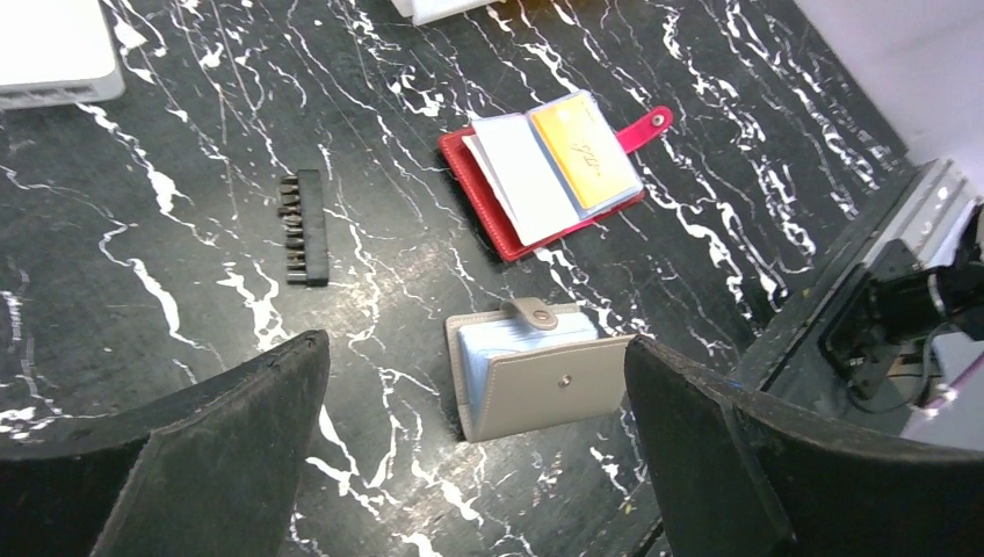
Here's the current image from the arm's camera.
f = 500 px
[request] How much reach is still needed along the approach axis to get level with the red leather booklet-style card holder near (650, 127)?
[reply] about 30.0 cm
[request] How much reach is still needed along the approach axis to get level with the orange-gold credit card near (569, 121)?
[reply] about 26.8 cm
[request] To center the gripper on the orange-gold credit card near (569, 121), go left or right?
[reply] right
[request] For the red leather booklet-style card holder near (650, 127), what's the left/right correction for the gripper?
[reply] right: 14.8 cm
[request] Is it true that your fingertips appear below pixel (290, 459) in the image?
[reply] no
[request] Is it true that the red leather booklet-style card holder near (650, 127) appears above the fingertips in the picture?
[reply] yes
